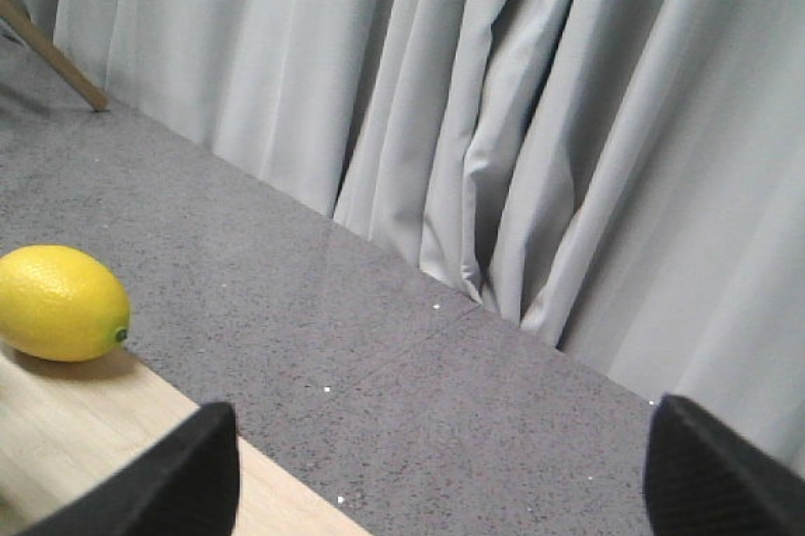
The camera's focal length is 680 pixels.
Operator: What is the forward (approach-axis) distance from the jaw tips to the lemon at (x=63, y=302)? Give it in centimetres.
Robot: 26.1 centimetres along the approach axis.
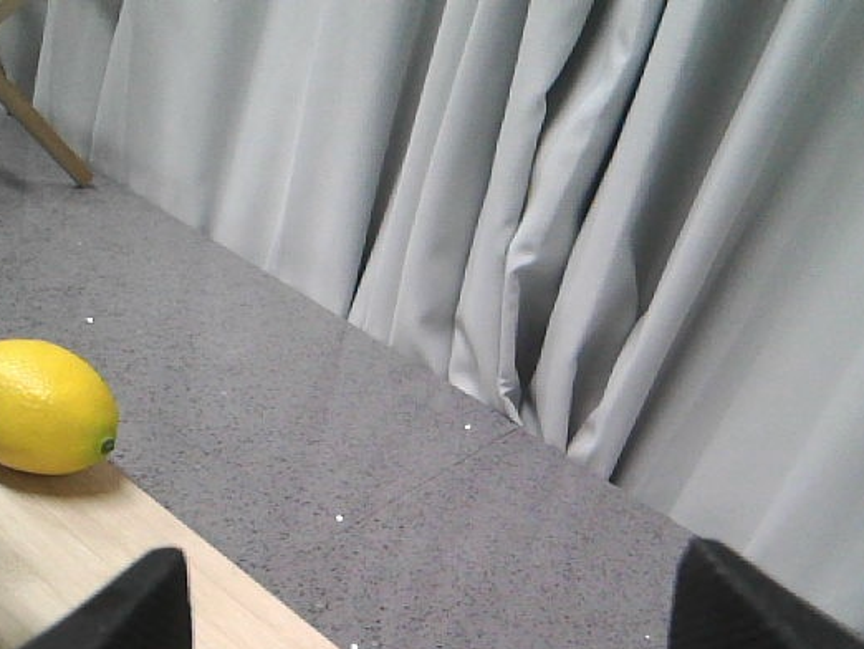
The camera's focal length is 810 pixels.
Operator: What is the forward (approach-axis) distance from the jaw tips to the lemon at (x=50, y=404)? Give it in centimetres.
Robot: 27.3 centimetres along the approach axis.
